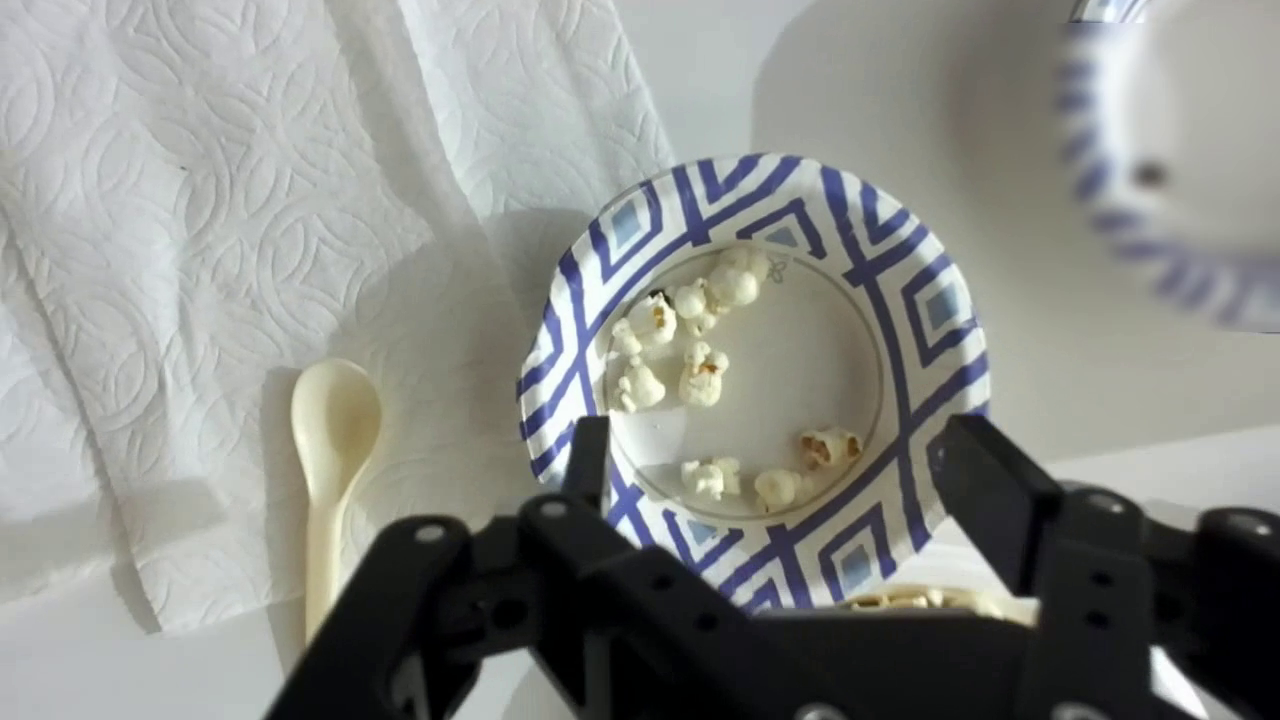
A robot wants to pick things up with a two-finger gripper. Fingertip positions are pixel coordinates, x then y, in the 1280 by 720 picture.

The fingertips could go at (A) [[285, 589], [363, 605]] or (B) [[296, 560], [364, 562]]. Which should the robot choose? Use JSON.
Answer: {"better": "B", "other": "off_balance"}

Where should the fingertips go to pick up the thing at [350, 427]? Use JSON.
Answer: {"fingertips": [[248, 385], [409, 497]]}

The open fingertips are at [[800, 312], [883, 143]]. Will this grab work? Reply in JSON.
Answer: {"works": true}

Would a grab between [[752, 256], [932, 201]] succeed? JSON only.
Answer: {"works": false, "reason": "slips"}

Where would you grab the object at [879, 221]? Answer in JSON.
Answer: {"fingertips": [[750, 366], [815, 111]]}

